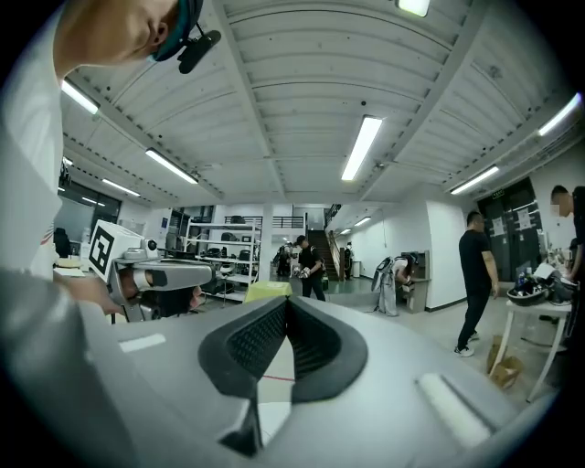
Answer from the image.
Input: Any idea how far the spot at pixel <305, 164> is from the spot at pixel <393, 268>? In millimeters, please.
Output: 2783
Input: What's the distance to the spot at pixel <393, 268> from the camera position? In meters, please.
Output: 2.430
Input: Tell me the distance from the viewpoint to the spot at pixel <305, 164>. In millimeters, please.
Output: 2572
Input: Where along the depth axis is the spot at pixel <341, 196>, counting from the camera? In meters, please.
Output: 3.604
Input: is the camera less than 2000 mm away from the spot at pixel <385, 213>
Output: no
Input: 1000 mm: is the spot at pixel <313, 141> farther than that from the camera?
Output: yes
